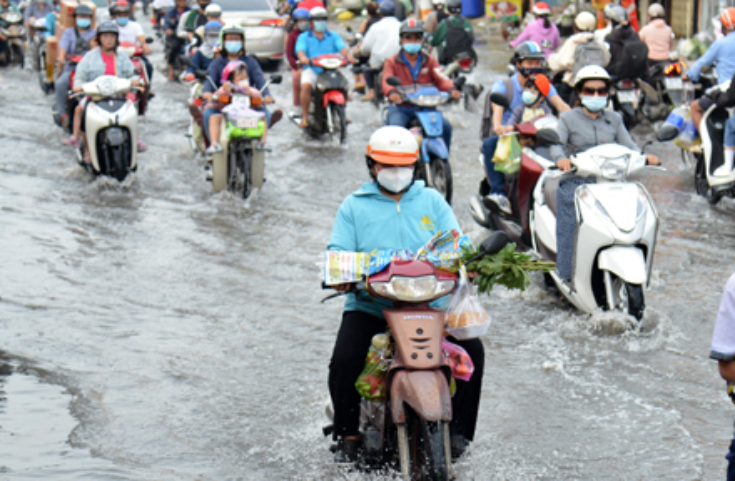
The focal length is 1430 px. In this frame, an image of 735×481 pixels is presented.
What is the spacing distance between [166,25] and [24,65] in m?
3.05

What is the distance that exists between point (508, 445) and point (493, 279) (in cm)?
119

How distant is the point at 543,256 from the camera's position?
32.7 feet

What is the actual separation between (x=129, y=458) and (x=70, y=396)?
120 centimetres

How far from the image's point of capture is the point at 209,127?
48.7 ft

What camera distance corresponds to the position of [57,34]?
76.1 feet

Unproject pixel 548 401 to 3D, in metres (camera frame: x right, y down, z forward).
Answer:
(0.97, 0.86, 7.59)

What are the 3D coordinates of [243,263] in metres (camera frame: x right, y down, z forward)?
(-0.98, 0.18, 11.39)

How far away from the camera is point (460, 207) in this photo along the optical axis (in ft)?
44.7

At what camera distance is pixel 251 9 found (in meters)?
29.8

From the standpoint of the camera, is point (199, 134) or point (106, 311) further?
point (199, 134)

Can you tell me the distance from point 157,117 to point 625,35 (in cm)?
744

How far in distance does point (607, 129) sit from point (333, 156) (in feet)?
25.9

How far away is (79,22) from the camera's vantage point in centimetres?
1794

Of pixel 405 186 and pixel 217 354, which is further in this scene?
pixel 217 354

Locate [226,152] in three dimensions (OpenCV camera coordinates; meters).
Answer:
(-1.41, -0.88, 14.37)

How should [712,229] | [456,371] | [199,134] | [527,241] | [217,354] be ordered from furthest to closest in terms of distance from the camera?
[199,134]
[712,229]
[527,241]
[217,354]
[456,371]

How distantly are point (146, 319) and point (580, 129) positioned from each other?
318 cm

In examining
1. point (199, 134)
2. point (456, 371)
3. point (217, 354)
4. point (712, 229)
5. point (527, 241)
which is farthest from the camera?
point (199, 134)

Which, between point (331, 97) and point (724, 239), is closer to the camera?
point (724, 239)

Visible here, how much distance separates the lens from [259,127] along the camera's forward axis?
46.6ft

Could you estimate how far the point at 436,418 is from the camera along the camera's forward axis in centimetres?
538

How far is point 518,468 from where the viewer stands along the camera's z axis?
6.54 metres
